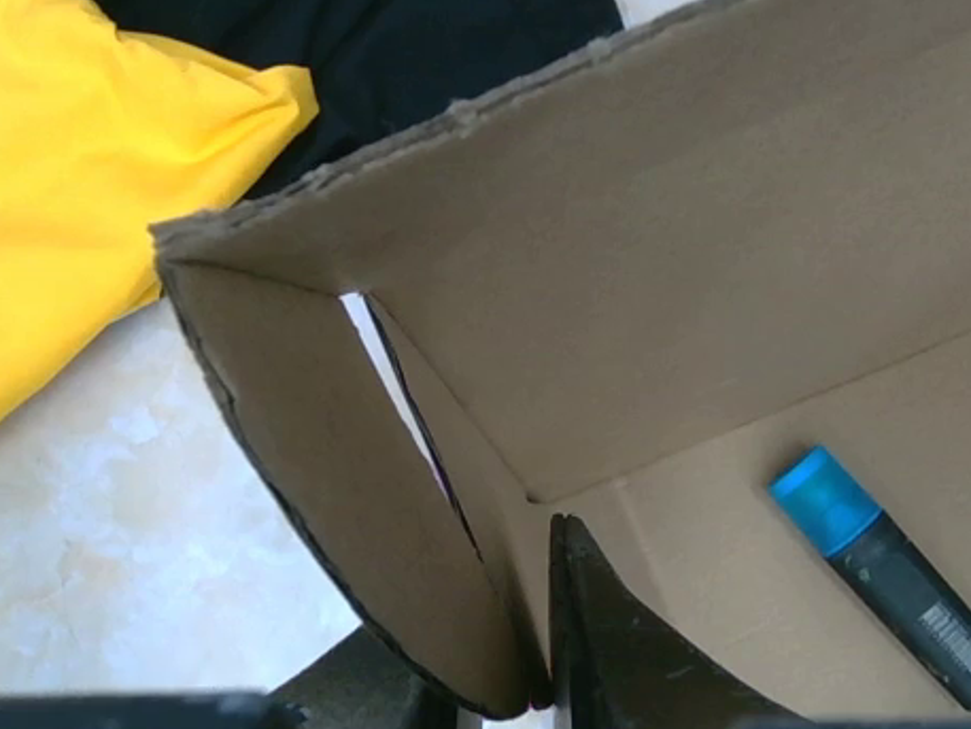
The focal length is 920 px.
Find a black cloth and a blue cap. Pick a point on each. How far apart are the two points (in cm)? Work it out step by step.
Black cloth: pixel (426, 5), depth ~ 38.3 cm
Blue cap: pixel (825, 500), depth ~ 32.6 cm
Difference in the image plane ~ 25.1 cm
Depth difference = 38.3 - 32.6 = 5.7 cm
Straight-line distance = sqrt(difference in the image plane**2 + depth difference**2) = sqrt(25.1**2 + 5.7**2) = 25.7 cm
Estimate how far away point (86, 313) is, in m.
0.340
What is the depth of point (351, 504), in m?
0.088
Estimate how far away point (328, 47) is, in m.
0.382
